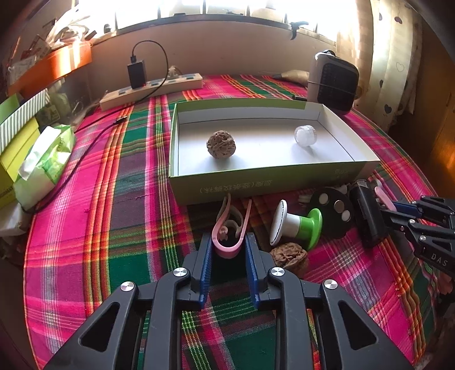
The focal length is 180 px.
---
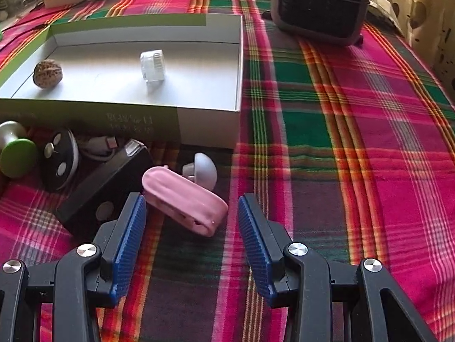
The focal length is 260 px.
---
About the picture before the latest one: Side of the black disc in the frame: right.
